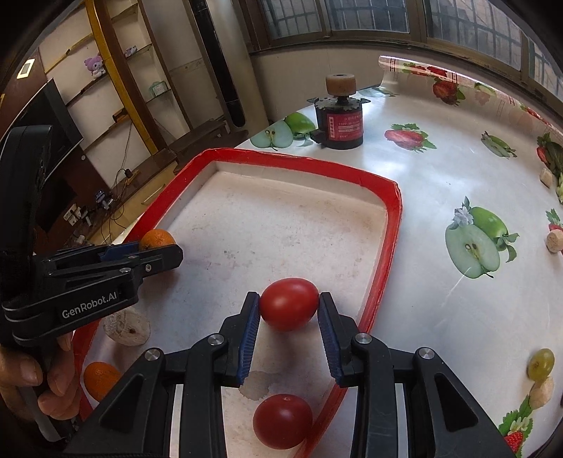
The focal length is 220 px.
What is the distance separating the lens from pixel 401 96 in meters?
0.329

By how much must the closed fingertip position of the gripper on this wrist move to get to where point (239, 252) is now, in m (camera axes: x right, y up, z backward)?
(-0.038, 0.029, -0.037)

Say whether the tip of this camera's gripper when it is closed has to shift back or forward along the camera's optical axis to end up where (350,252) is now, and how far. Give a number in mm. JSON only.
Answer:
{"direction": "forward", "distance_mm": 22}

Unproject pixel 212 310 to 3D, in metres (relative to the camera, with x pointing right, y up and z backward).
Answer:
(-0.053, -0.048, -0.143)

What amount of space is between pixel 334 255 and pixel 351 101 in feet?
0.622

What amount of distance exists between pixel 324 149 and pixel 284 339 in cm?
22.1

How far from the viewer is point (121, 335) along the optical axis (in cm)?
11.5

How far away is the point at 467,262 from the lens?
12.6 cm

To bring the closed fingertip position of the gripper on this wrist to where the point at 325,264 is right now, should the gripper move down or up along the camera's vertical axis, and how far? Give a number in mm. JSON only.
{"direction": "up", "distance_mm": 21}

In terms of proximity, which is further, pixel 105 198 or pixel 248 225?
pixel 105 198

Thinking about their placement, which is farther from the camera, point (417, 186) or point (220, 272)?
point (417, 186)

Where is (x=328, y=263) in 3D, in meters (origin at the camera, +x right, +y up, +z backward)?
(0.029, -0.015, -0.149)

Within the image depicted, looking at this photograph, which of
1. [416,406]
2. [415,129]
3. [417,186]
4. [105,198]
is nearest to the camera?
[416,406]

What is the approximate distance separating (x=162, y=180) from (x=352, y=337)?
5.610 ft

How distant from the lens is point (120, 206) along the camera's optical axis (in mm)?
1214

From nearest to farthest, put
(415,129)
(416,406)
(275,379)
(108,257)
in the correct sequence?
1. (416,406)
2. (275,379)
3. (108,257)
4. (415,129)

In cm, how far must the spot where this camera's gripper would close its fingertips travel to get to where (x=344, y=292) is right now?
3.7

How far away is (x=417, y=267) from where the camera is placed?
137 millimetres

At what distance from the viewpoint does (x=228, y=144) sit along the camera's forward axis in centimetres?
96.8

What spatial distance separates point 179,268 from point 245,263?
0.061m

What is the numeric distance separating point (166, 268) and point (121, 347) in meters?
0.091

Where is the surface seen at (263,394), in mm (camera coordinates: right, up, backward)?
(-14, -91, -106)

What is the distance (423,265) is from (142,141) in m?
2.069

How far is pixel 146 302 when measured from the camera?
0.155m

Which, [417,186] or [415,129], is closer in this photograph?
[417,186]

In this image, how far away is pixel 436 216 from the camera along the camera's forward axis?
6.21 inches

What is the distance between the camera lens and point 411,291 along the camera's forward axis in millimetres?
128
